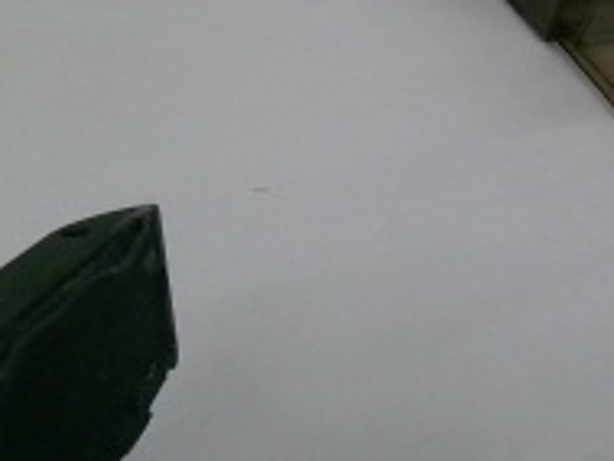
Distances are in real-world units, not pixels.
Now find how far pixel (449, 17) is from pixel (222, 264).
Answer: 13.7 cm
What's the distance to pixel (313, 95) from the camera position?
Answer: 21.4 cm
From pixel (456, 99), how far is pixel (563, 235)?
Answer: 6.0 cm
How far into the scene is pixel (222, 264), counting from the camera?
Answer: 17.2 cm
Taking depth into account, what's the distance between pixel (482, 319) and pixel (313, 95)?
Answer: 8.7 cm
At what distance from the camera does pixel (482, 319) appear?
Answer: 16.8 cm
